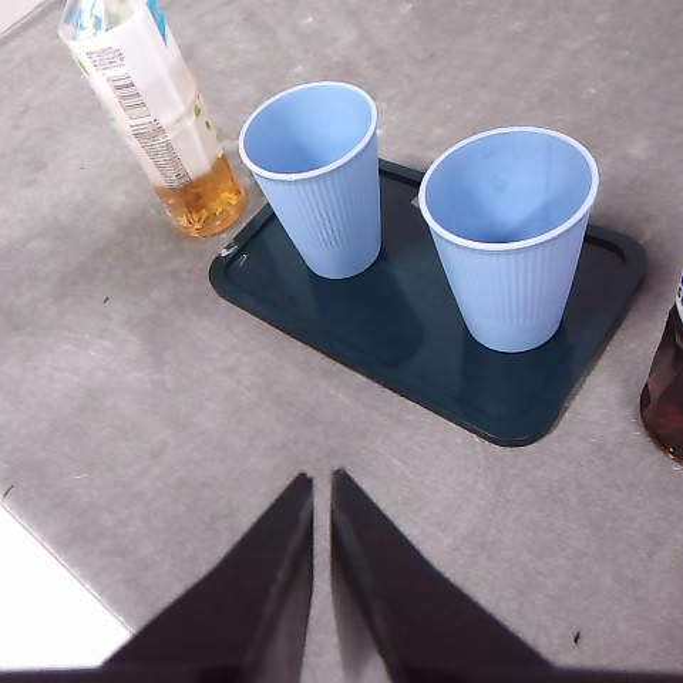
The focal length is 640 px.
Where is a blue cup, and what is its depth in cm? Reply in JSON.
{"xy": [309, 141], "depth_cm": 41.8}
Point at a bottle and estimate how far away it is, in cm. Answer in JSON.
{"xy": [123, 43], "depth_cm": 37.6}
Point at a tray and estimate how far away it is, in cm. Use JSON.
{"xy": [387, 320], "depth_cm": 41.7}
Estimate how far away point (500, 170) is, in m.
0.350
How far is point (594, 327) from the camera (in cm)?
37.3
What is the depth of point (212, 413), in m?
0.414
